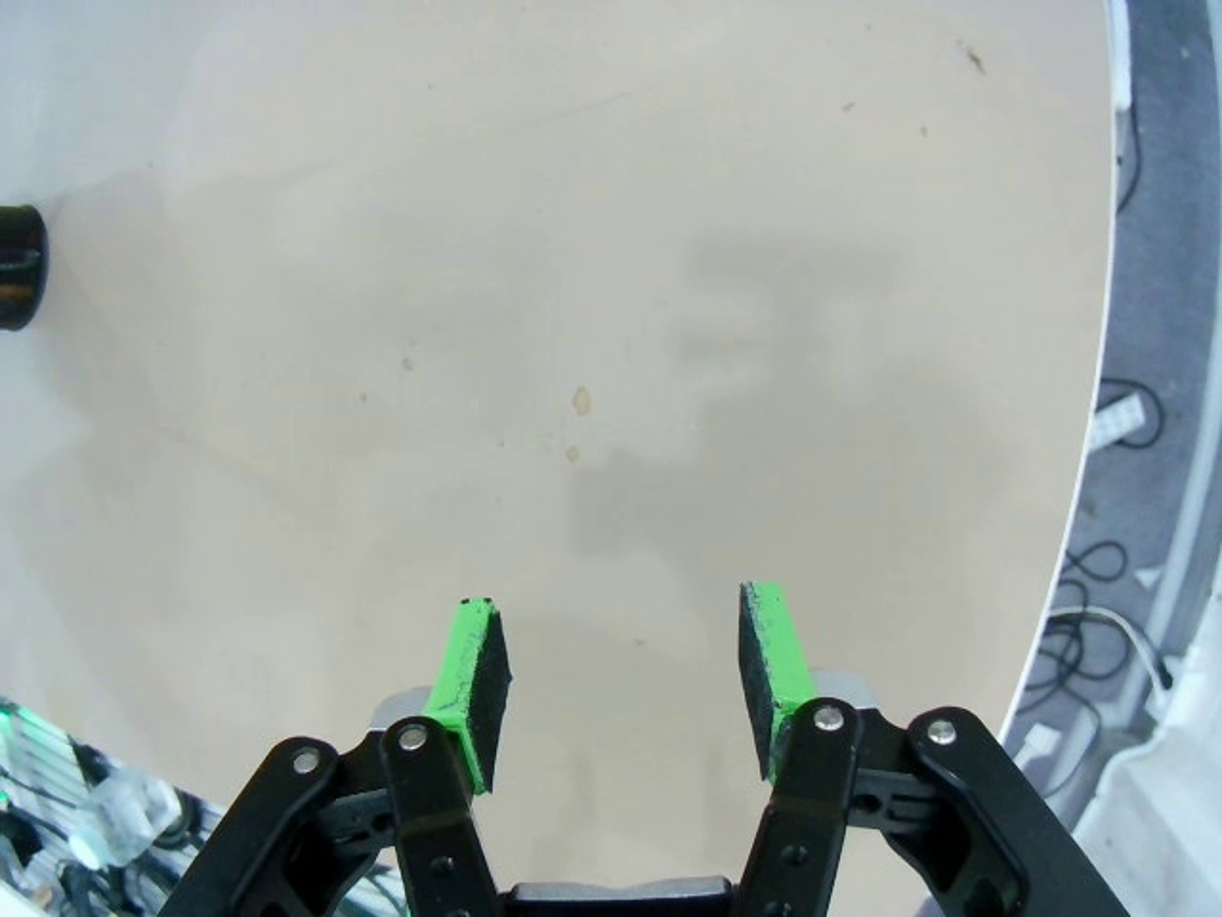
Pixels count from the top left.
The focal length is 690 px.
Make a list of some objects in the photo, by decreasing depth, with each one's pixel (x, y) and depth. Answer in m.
white power adapter: [1041, 740], 1.119 m
black cable: [1068, 658], 1.079 m
black cable: [1072, 562], 1.040 m
black cable: [147, 868], 0.565 m
black cable: [178, 835], 0.539 m

